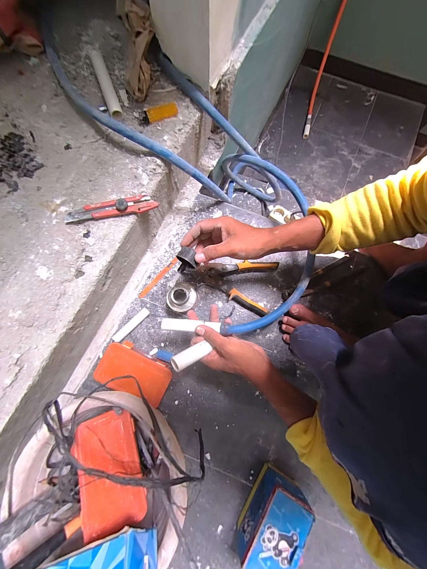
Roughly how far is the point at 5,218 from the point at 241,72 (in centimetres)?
60.7

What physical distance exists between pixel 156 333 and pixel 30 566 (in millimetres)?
340

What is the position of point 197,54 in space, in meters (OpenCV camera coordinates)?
(-0.032, -0.444, 0.392)

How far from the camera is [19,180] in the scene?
397mm

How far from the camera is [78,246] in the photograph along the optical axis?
1.220ft

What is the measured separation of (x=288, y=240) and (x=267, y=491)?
459mm

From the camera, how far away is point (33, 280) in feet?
1.13

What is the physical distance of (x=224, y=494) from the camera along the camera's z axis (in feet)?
1.35

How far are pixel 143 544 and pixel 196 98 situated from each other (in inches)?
29.44

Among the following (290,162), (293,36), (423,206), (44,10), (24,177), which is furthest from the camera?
(290,162)

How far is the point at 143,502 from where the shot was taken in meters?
0.28

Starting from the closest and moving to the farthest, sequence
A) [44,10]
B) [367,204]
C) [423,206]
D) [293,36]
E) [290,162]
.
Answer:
[423,206]
[367,204]
[44,10]
[293,36]
[290,162]

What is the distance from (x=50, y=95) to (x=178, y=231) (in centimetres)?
39.3

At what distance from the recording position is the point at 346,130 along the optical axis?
112.4 centimetres

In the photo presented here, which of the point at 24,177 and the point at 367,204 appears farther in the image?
the point at 24,177

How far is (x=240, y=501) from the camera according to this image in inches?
16.14

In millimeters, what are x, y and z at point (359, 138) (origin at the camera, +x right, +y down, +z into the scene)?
(794, -793, 1110)

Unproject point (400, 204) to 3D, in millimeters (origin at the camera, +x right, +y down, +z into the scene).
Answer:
(275, -117, 301)

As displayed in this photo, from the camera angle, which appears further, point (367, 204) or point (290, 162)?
point (290, 162)

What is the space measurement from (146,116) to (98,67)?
15.6 cm

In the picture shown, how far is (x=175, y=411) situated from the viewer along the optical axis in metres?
0.44

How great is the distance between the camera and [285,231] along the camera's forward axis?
349 millimetres

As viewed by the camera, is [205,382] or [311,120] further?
[311,120]
